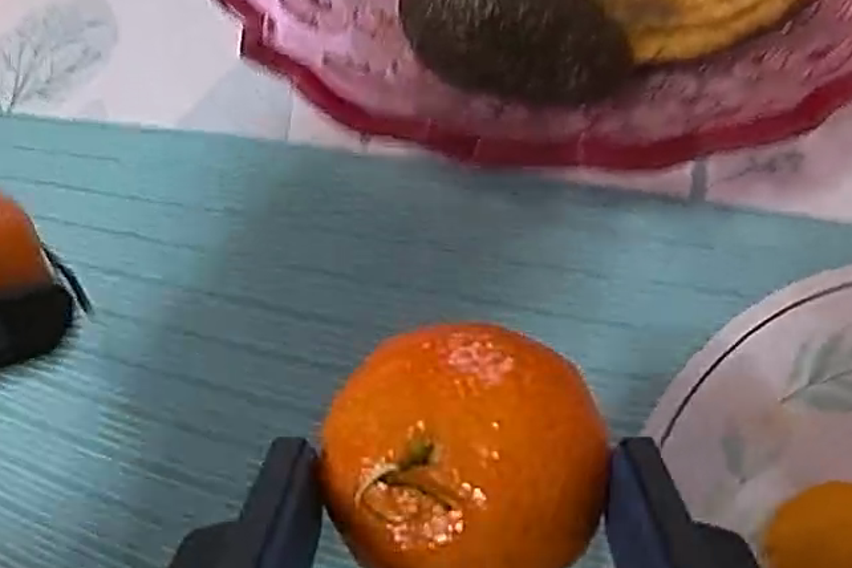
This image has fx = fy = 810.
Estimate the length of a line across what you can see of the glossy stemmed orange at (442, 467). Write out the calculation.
Physical span ~ 4.3 cm
Edge pixels: (317, 467), (609, 467)
Apparent span = 609 - 317 = 292 px
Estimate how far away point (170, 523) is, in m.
0.246
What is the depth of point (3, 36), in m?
0.395
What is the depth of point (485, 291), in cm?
27.3
